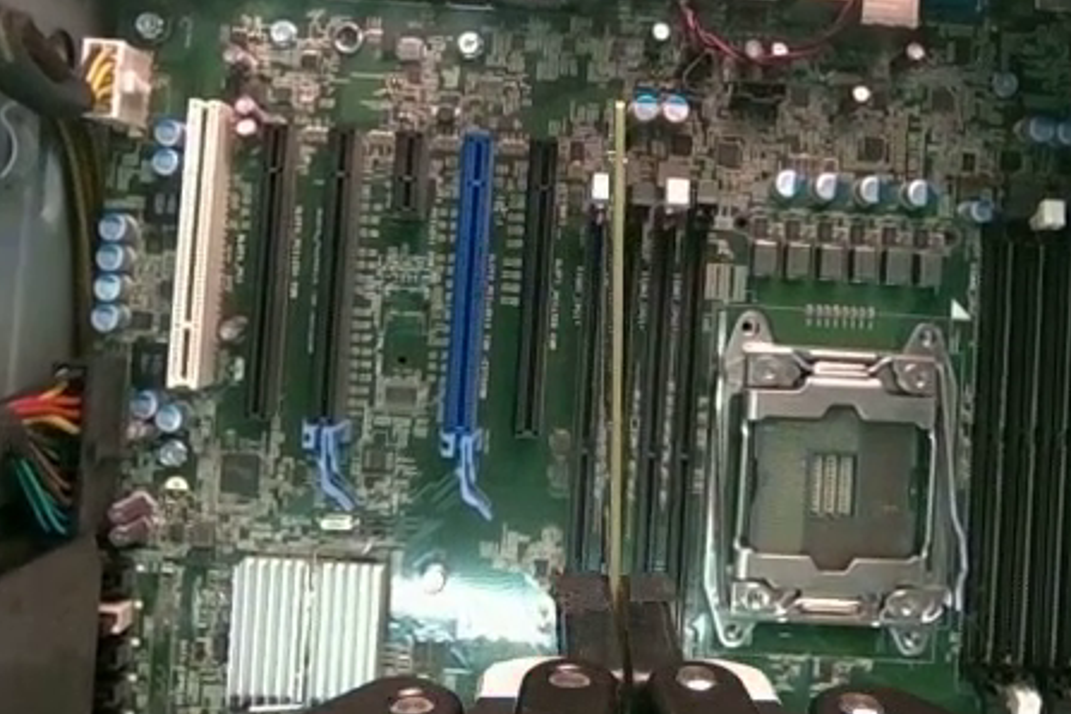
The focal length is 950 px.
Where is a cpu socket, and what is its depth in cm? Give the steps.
Location: (827, 466)
Opposite edges: (825, 623), (836, 350)
Size in pixels = sqrt((836 - 825)^2 + (623 - 350)^2) = 273 px
Physical size: about 8.4 cm
Depth = focal length * physical size / size in pixels = 950 * 8.4 / 273 = 29.2 cm
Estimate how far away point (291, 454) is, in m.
0.293
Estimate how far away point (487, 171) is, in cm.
29.2
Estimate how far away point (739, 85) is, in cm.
29.1
